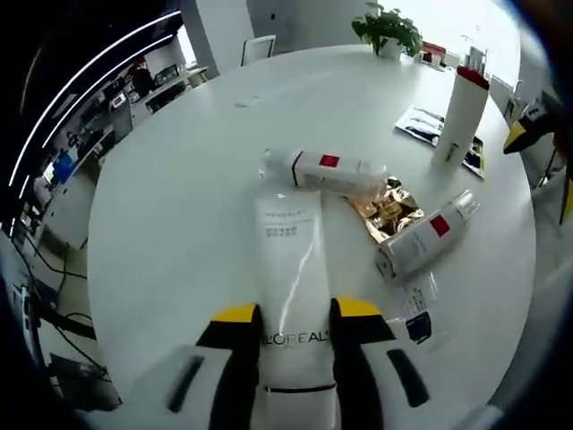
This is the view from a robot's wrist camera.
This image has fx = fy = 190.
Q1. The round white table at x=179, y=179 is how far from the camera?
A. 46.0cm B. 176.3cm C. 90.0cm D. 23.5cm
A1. D.

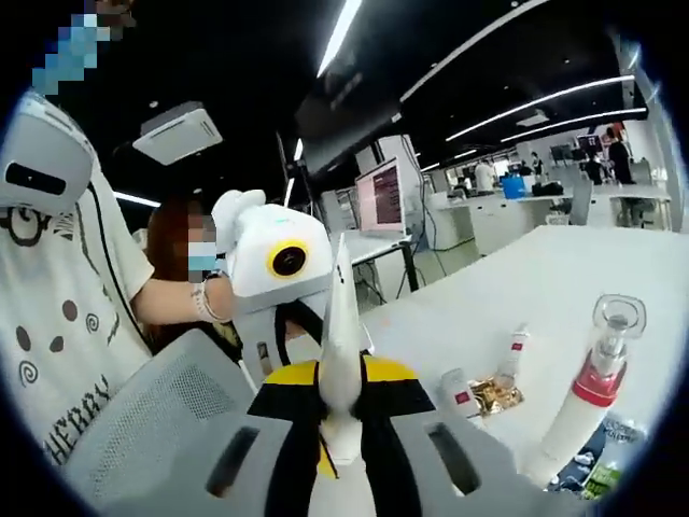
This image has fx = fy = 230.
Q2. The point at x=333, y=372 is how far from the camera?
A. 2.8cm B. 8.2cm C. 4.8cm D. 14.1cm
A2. B.

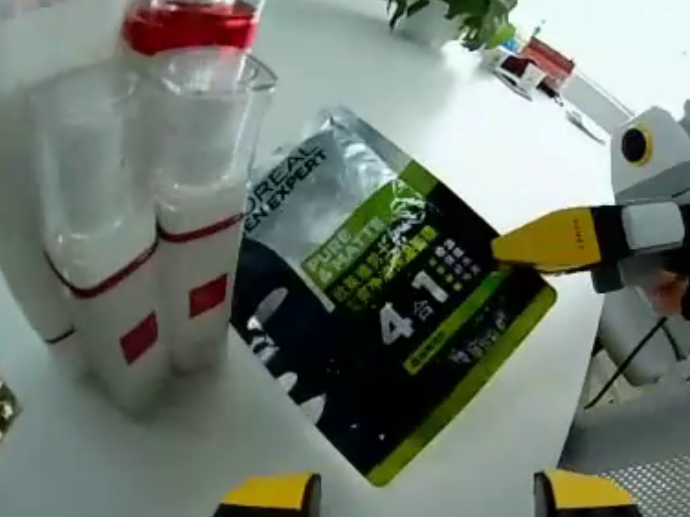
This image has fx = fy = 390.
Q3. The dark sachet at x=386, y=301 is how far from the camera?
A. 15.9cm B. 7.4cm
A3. A.

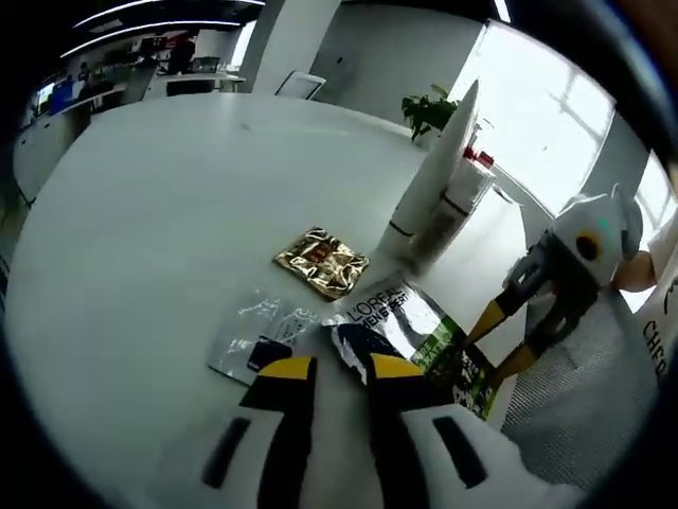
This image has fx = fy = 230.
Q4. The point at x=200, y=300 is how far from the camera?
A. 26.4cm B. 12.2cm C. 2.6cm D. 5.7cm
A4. B.

